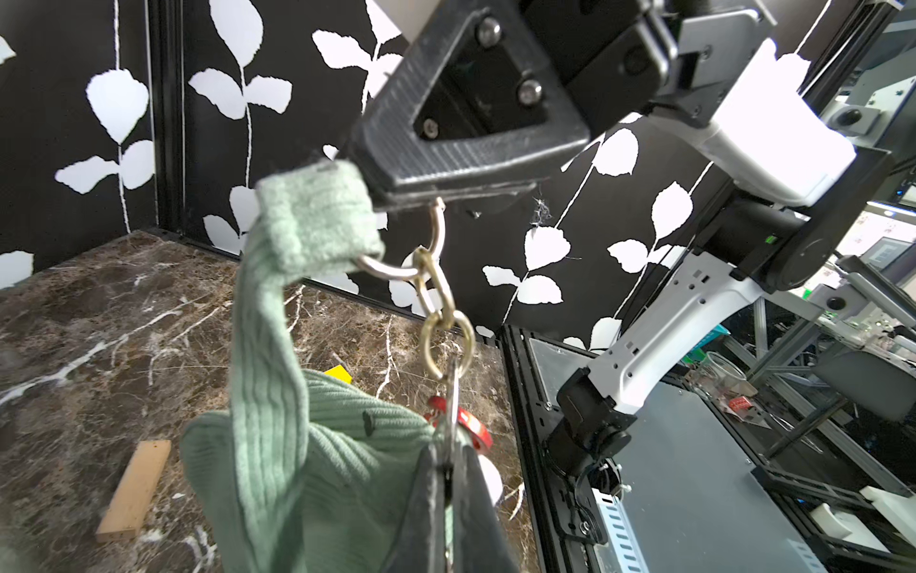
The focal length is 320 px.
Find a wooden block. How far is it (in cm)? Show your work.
Pixel: (134, 489)
Edge pixels: (119, 483), (151, 499)
Span in pixels = √((151 - 119)² + (499 - 483)²) = 36 px
Real span ≈ 3.2 cm
Depth = focal length · real span / span in pixels = 320 · 3.2 / 36 = 28.4 cm
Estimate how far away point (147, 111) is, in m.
0.53
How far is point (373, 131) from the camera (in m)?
0.07
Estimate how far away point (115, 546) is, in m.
0.26
